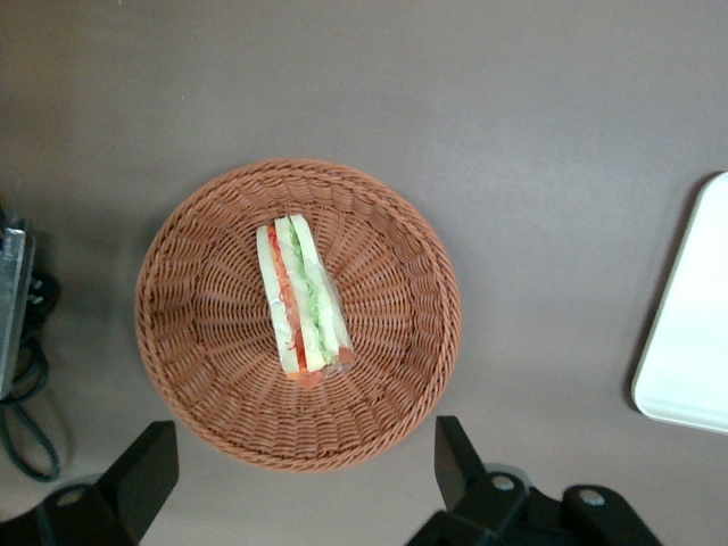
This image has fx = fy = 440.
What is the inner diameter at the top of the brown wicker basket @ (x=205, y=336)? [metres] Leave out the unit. 0.271
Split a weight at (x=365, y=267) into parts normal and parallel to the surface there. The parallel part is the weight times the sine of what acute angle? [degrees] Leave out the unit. 3
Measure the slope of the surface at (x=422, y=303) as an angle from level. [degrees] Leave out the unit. 63
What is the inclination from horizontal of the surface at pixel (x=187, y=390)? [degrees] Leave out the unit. 64
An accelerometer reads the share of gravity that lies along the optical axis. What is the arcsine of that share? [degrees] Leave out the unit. 80
